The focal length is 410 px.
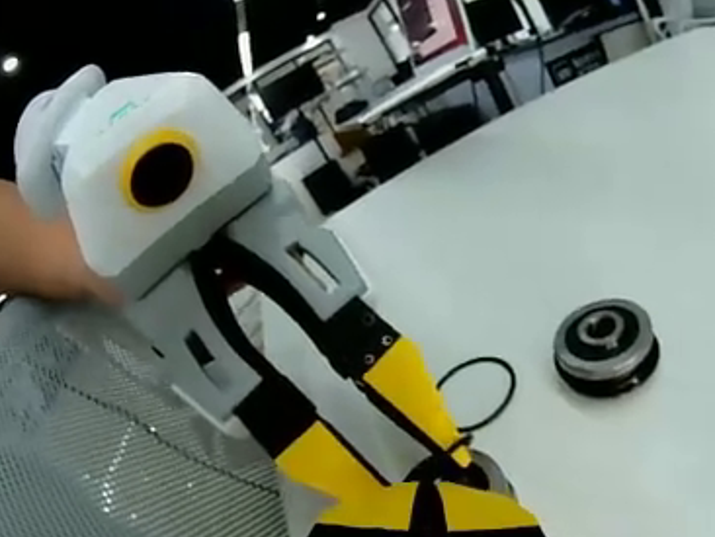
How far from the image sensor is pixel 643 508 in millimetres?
89

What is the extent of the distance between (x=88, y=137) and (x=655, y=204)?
283 millimetres

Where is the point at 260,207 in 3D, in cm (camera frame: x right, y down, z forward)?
(-3.7, -2.3, 15.3)

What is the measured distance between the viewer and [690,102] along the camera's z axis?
0.29 metres

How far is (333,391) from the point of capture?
240mm

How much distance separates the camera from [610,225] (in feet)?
0.71

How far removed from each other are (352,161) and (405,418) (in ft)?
8.33

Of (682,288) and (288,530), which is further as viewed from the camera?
(288,530)

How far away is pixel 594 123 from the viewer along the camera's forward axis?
0.37 m

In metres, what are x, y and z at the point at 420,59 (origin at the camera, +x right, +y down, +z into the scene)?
(0.109, -0.405, 0.724)

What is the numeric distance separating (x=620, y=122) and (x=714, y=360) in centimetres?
32.6

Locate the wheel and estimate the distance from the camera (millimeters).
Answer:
[487, 475], 121 millimeters

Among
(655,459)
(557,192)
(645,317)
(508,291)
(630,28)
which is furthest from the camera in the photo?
(630,28)

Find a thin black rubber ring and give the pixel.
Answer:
(477, 383)

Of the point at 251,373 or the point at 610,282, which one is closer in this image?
the point at 251,373

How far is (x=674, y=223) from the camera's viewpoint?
0.18 metres

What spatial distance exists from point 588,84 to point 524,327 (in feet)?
1.77

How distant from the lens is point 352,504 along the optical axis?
0.09m

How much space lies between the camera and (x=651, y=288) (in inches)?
6.26
